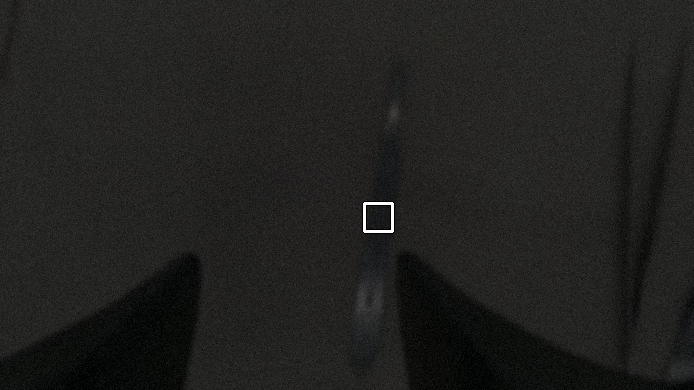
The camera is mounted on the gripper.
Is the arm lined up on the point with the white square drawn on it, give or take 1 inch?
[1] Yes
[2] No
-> [2]
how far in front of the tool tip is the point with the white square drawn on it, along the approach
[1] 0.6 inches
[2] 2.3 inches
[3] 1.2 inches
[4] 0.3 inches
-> [2]
